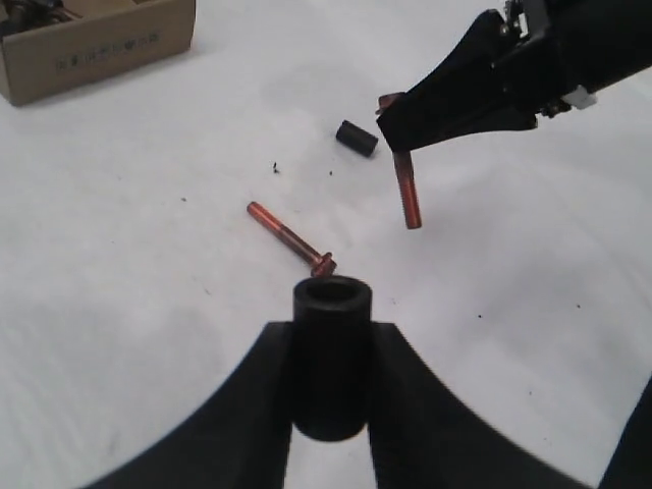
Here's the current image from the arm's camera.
the loose copper-coloured bolt at (290, 239) distance from viewpoint = 33.4 cm
deeper object, the spot at pixel (527, 269) vs the upright black cylindrical sleeve at (331, 307) = the spot at pixel (527, 269)
the spot at pixel (498, 448) distance to camera = 6.9 cm
the spot at pixel (24, 441) camera depth = 22.6 cm
